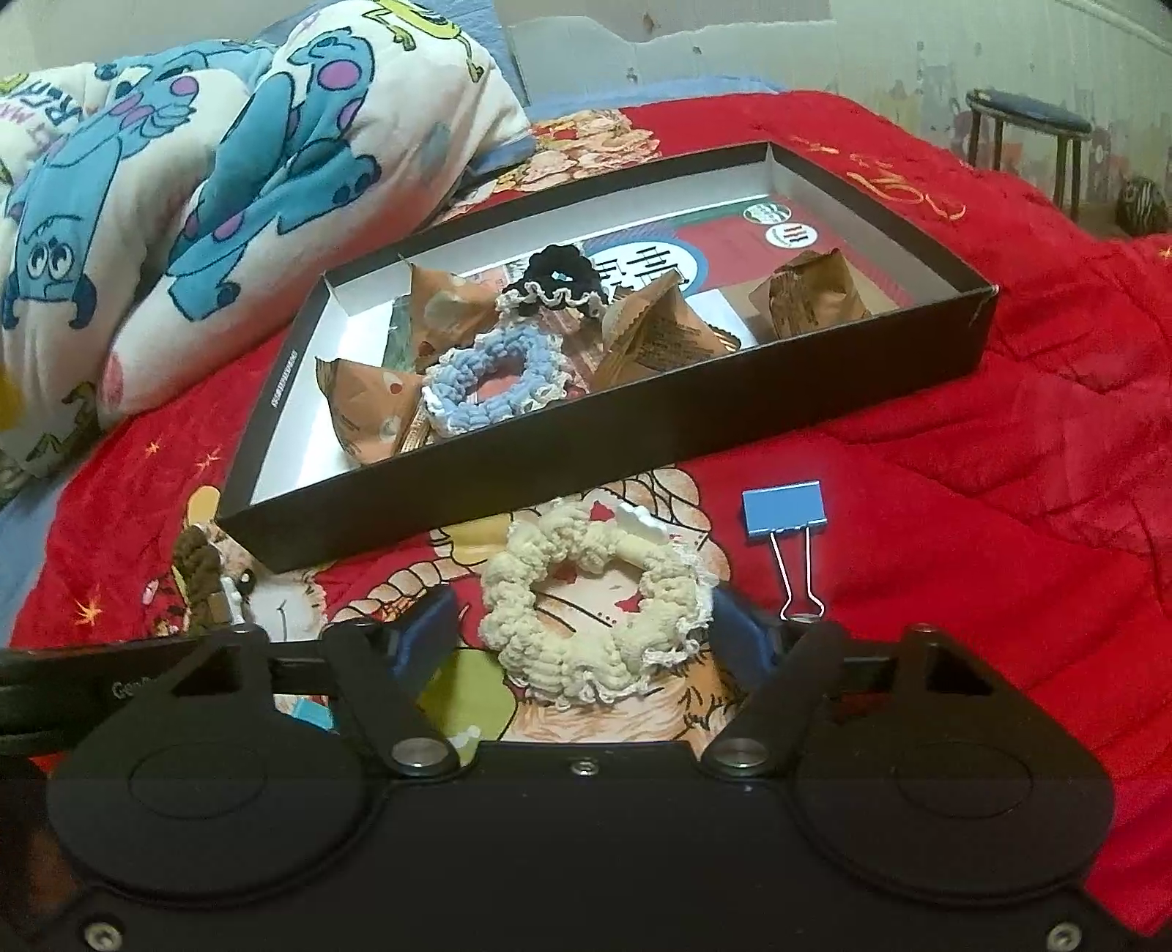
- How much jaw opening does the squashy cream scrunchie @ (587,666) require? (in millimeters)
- Looks like 60 mm.
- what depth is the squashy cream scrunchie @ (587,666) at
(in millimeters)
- Estimated at 134 mm.
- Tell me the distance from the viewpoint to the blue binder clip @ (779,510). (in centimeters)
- About 15.8 cm from the camera.
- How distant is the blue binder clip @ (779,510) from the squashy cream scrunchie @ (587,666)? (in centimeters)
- Estimated: 7.3 cm.
